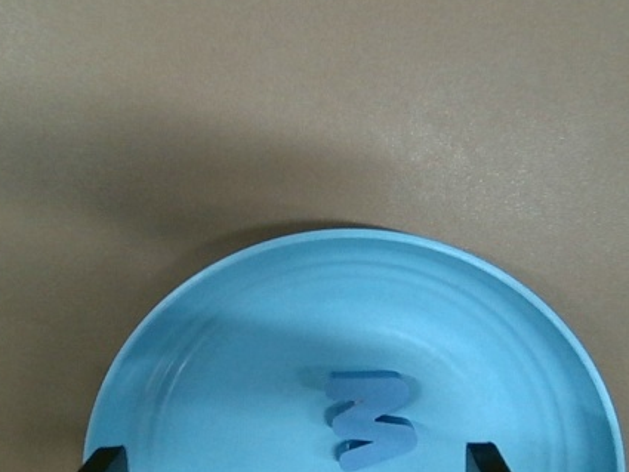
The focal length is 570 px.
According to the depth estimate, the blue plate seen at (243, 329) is 22 centimeters from the camera.
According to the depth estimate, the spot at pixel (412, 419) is 22 centimeters from the camera.
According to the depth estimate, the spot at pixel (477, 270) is 20 centimeters from the camera.
